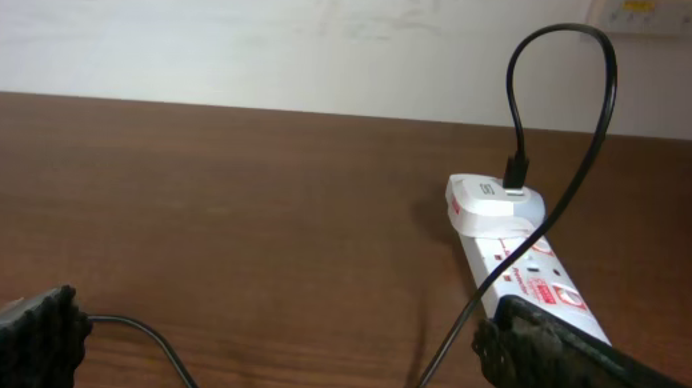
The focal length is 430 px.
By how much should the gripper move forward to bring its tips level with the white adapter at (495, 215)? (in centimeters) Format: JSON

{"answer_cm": 22.0}

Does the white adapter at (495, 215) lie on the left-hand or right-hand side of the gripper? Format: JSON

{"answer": "right"}

